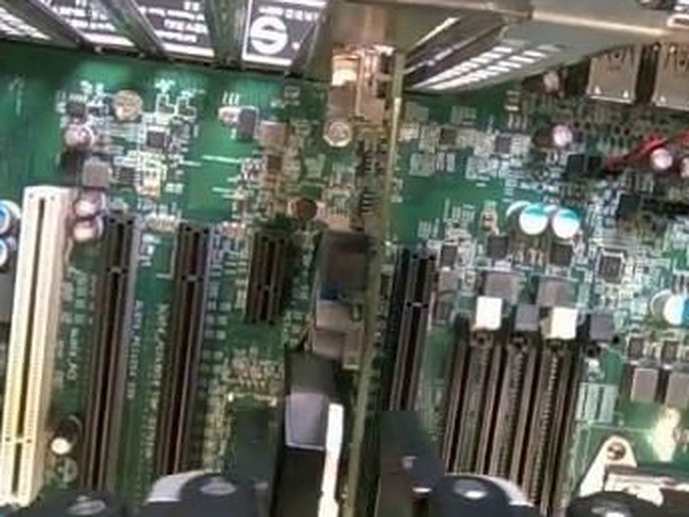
What's the z-distance of the point at <289, 333> from the camera (centimeters)? Return JSON.
=> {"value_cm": 22.4}
depth of the point at <267, 297>
Give it in centimeters. Return JSON.
=> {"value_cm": 21.7}
Tell me how far into the scene the point at <233, 281> sits, measured from the camera. Give it in centimeters. Return JSON.
=> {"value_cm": 22.1}
Is the point at <191, 29> set back farther from the camera than the point at <525, 229>? Return JSON.
=> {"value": false}
I'm checking: the point at <531, 461> further than 10 cm from the camera? Return JSON.
=> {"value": true}
From the point at <161, 261>, how far is the point at <289, 333> (centimeters)? Return JSON.
=> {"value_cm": 4.1}
